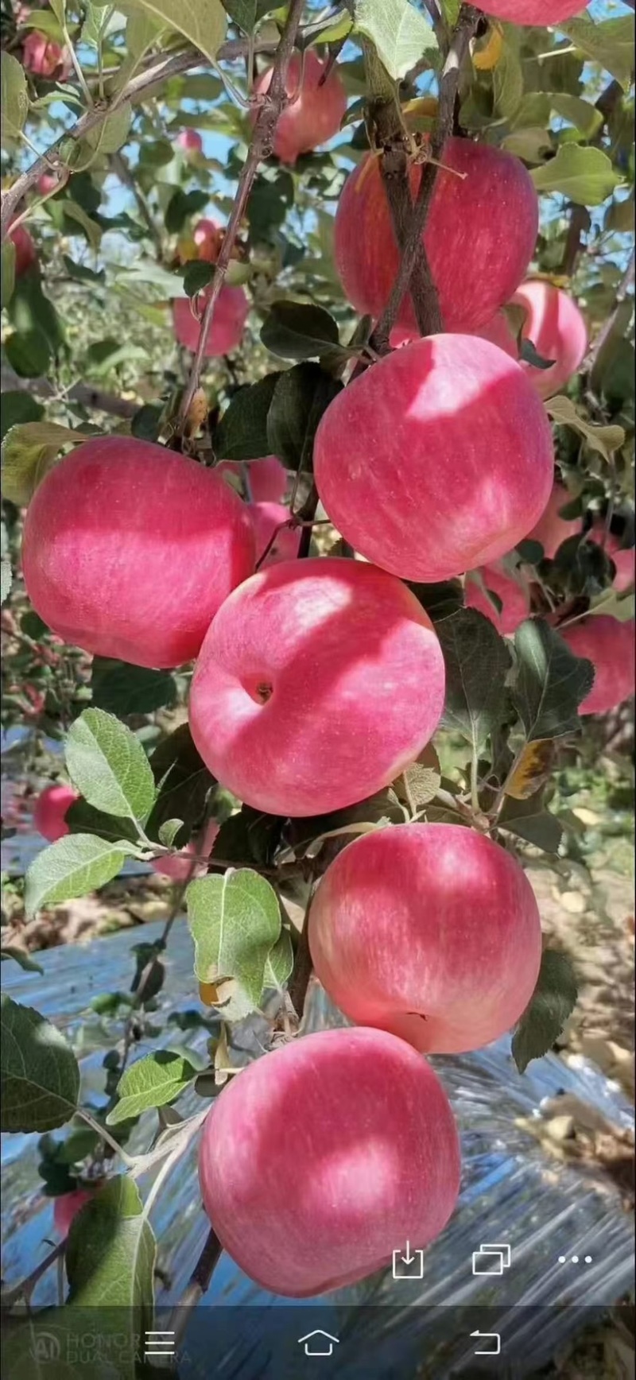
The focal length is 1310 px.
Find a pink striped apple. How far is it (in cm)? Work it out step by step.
Position in the image: (328, 1160)
Edge pixels: (232, 1256), (428, 1066)
Size in pixels = √((428 - 232)² + (1256 - 1066)²) = 273 px
Physical size ≈ 8.5 cm
Distance from the camera = focal length × physical size / size in pixels = 1310 × 8.5 / 273 = 40.8 cm
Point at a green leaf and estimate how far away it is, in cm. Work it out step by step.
Position in the image: (234, 929)
Edge pixels: (229, 871), (253, 1005)
Size in pixels = √((253 - 229)² + (1005 - 871)²) = 136 px
Physical size ≈ 4.3 cm
Distance from the camera = focal length × physical size / size in pixels = 1310 × 4.3 / 136 = 41.4 cm
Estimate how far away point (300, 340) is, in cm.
45.5
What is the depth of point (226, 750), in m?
0.416
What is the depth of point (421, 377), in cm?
38.9
